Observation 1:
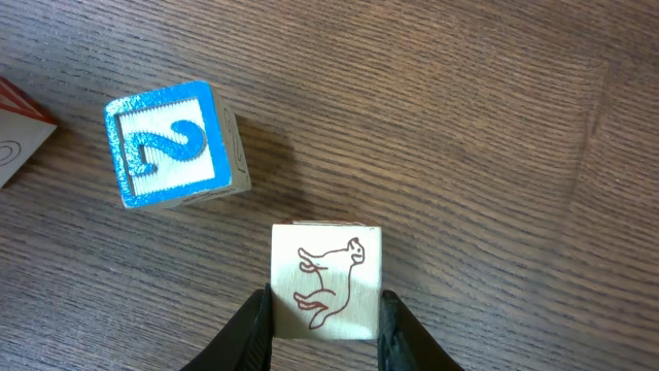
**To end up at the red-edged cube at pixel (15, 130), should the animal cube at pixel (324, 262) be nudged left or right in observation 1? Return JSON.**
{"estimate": "left"}

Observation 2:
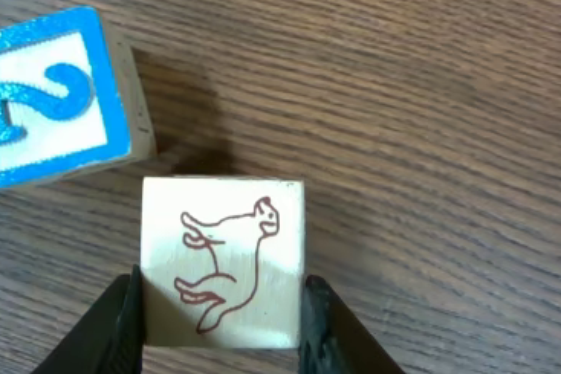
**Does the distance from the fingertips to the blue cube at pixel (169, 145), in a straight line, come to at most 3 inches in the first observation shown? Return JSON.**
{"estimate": true}

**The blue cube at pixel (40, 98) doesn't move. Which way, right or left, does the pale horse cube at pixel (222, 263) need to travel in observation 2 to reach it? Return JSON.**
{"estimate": "left"}

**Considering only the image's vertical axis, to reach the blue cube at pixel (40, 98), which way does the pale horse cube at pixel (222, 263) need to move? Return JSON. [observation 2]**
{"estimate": "up"}

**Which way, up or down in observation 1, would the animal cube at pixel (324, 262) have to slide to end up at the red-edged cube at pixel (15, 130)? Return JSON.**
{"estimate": "up"}

